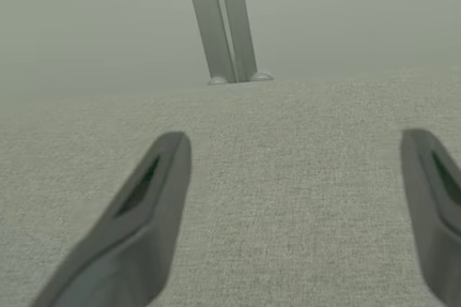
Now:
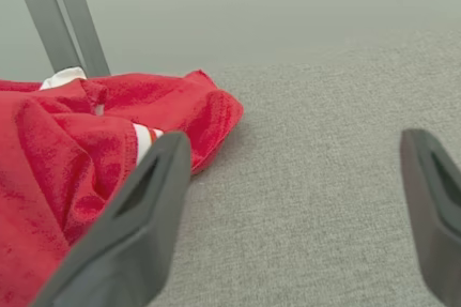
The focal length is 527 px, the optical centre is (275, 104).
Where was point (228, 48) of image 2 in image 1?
[373, 56]
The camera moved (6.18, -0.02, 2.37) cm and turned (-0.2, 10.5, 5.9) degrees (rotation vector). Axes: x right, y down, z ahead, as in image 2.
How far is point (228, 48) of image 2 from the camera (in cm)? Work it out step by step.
Same point in image 1: (373, 56)
Lens distortion: small
Without the rotation = (373, 56) rotated by (0.2, -10.5, -5.9) degrees = (270, 50)
Shift in x = 270 - 228 = 42 px
Pixels from centre = 270 - 275 = -5 px
Depth = (focal length × move right - pixels from centre × move ahead) / shift = (527 × 6.18 - (-5) × 2.37) / 42 = (3256.86 - (-11.85)) / 42 = 3268.71 / 42 = 77.8 cm
